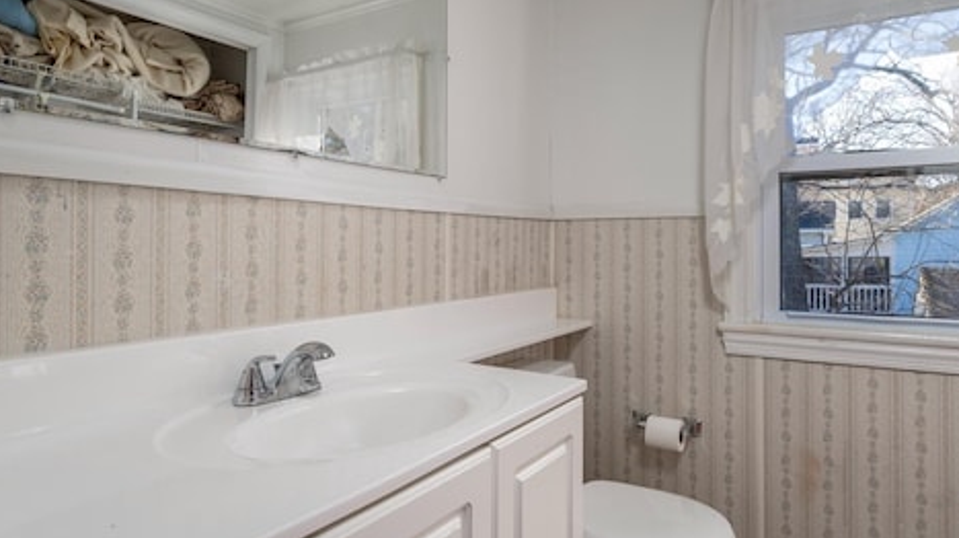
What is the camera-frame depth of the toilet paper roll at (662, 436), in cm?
178.2
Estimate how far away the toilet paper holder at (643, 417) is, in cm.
182.8
